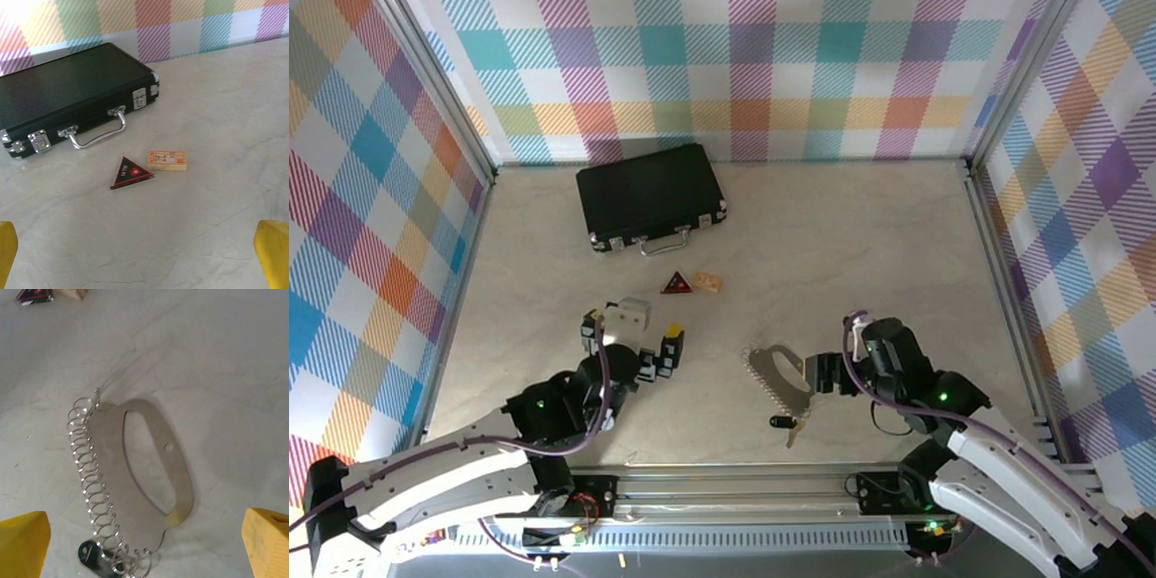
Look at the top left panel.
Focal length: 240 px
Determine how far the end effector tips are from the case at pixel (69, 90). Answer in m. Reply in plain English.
The case at pixel (69, 90) is 0.374 m away.

